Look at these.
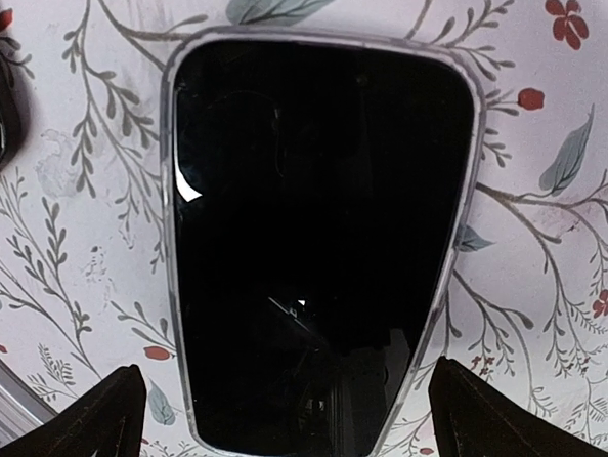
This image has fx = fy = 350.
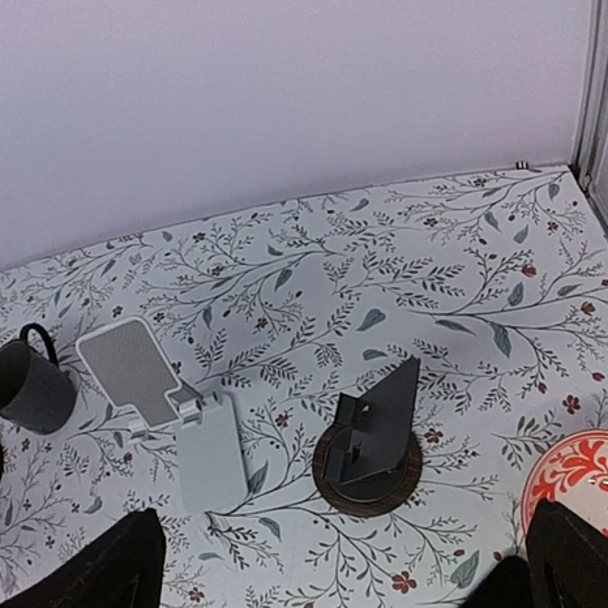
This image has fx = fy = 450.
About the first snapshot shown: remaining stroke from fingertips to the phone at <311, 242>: 0.010 meters
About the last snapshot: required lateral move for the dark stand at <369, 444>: right
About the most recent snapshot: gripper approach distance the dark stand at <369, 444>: 0.147 meters
